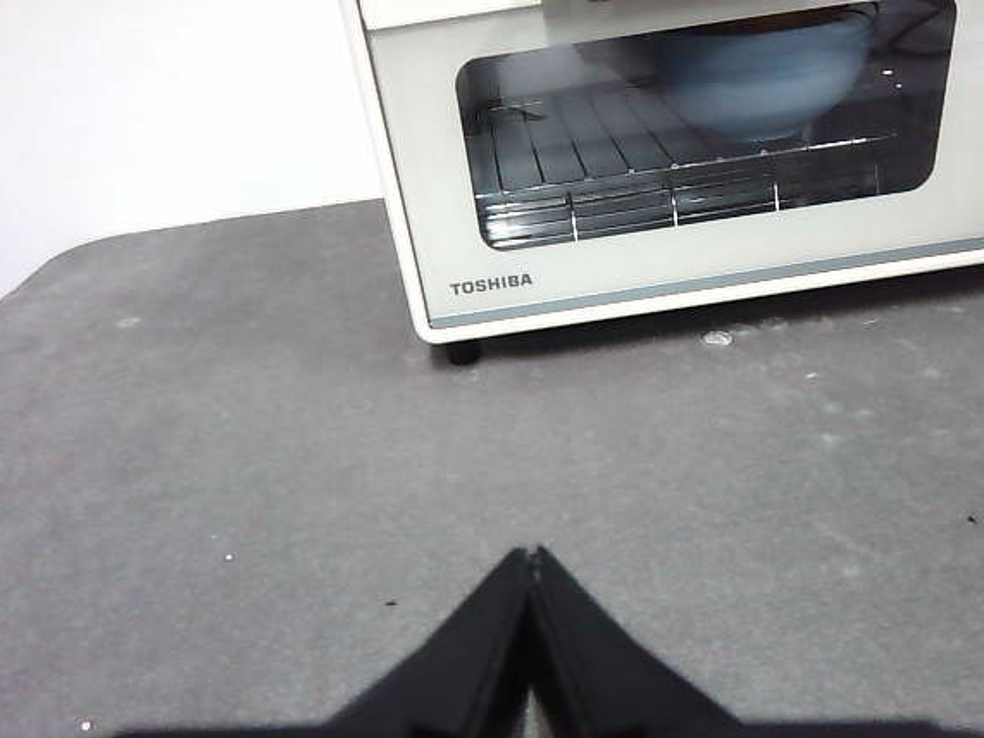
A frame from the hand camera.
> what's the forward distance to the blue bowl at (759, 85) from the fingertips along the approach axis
27.8 cm
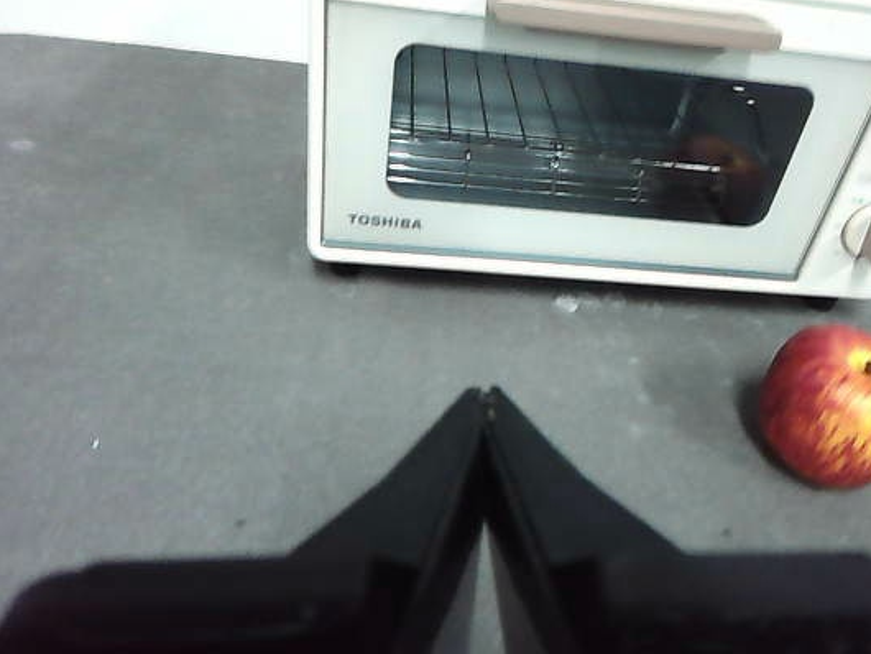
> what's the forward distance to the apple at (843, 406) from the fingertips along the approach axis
19.2 cm
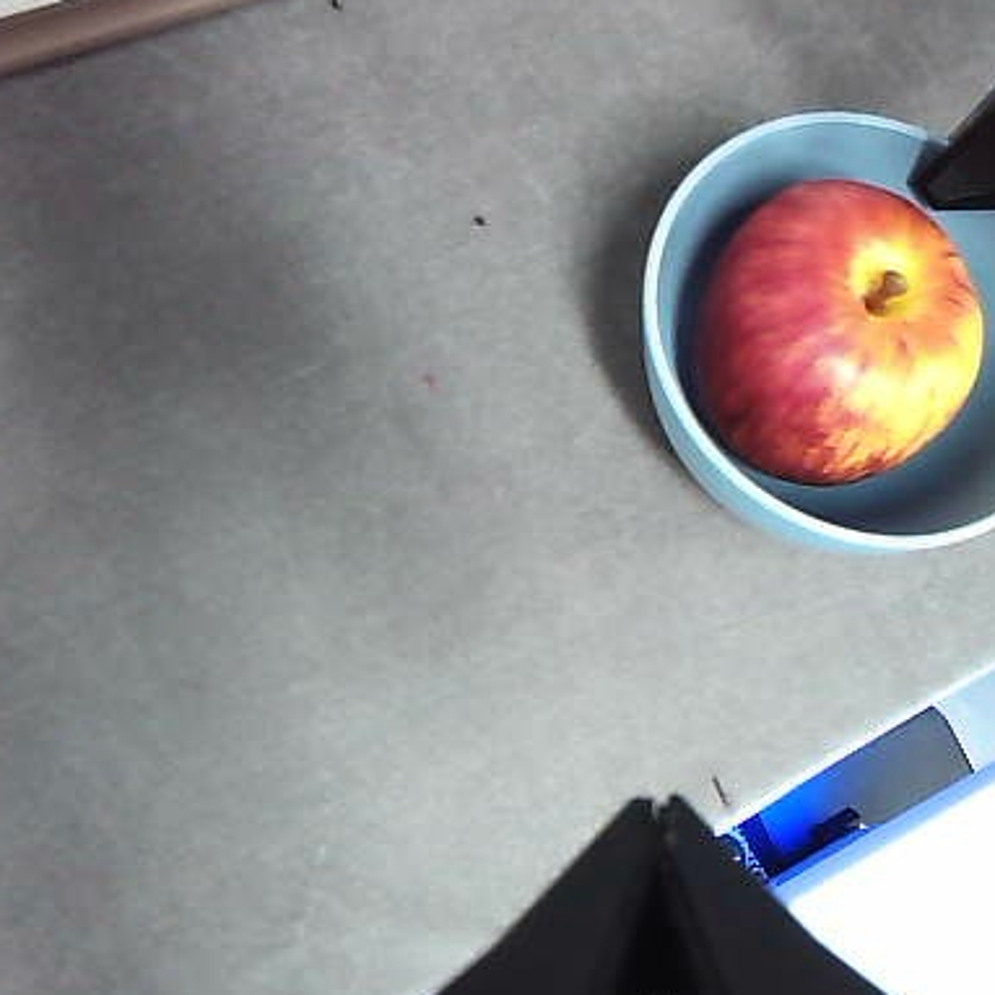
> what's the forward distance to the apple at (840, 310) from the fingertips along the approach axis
18.6 cm
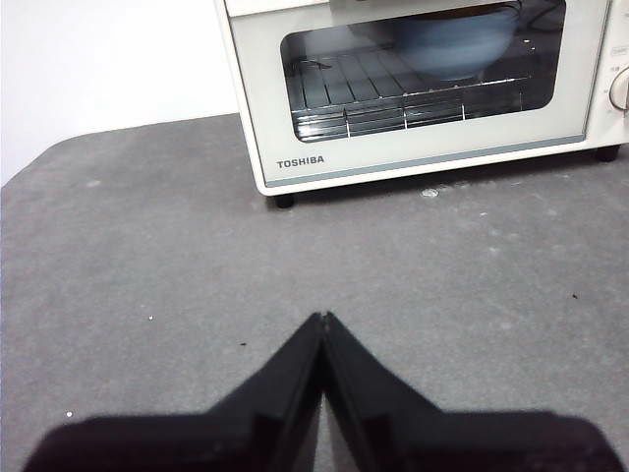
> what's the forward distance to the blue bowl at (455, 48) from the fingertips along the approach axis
27.8 cm
